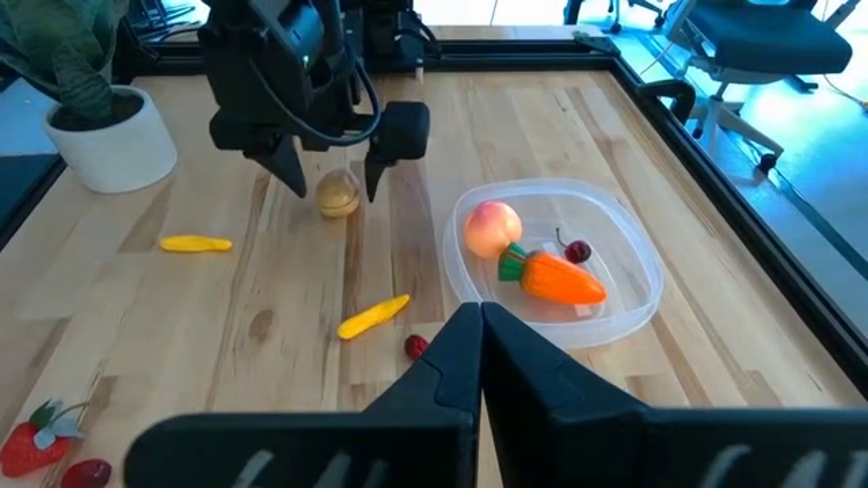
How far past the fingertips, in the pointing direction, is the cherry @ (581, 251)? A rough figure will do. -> 29 cm
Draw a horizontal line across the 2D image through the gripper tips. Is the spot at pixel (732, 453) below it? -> Yes
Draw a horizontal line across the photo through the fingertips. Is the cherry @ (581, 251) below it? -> No
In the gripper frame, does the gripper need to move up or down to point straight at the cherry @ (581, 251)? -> Down
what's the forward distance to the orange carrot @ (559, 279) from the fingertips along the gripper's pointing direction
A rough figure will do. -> 24 cm
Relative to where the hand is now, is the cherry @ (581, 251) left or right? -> Right
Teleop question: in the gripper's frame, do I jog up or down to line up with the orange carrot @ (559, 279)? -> Down
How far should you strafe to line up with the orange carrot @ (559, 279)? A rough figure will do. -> 9 cm to the right
